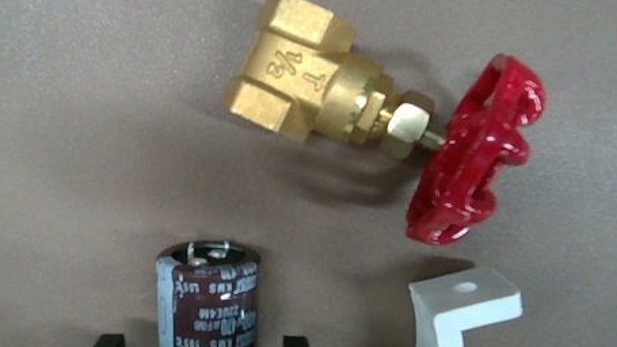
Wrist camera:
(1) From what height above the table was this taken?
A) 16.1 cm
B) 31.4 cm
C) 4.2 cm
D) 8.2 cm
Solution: A) 16.1 cm
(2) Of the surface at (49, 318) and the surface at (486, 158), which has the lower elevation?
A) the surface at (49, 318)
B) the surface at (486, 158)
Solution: A) the surface at (49, 318)
